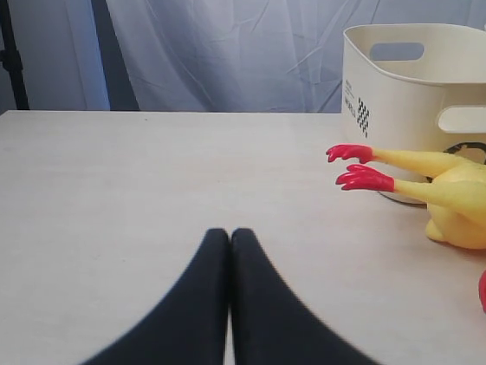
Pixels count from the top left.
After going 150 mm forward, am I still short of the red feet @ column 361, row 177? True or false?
true

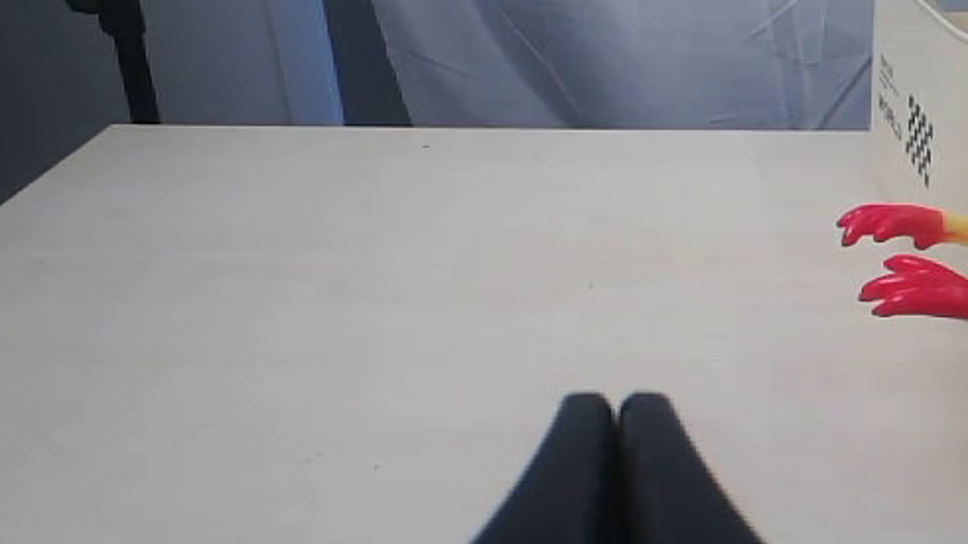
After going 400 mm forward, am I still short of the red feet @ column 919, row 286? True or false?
false

